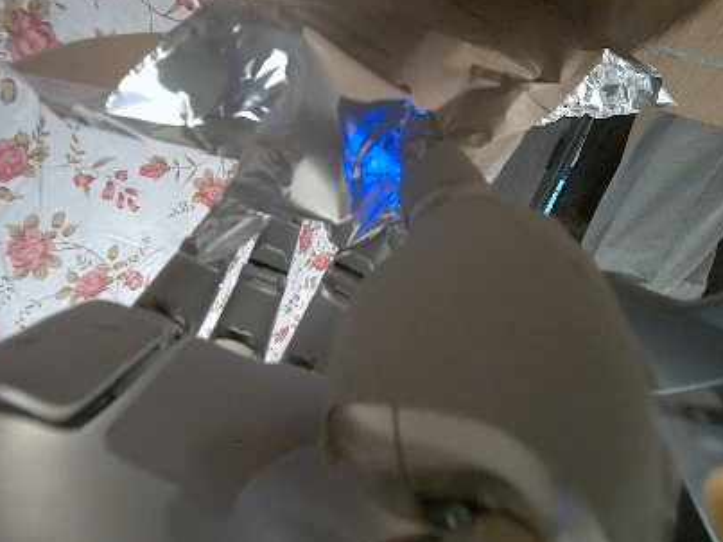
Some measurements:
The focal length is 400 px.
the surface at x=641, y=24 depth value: 35.8 cm
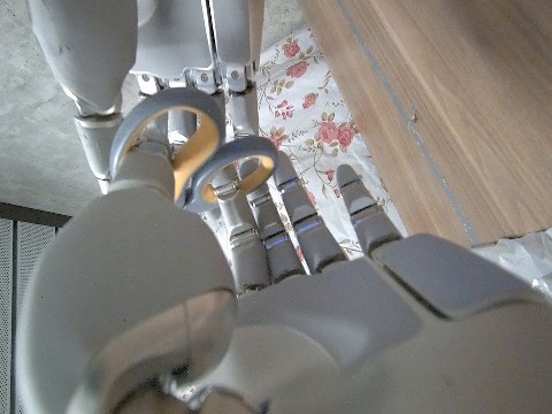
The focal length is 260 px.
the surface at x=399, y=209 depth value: 57.4 cm
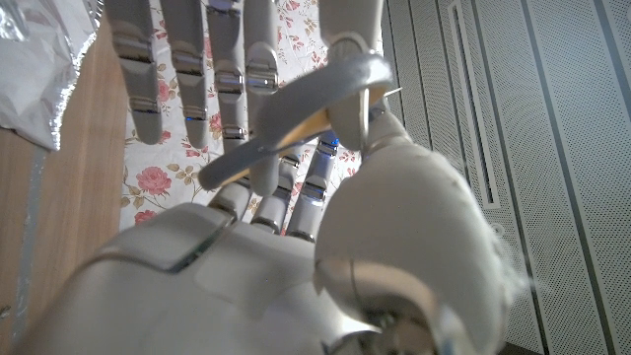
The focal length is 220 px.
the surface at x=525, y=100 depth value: 105.9 cm
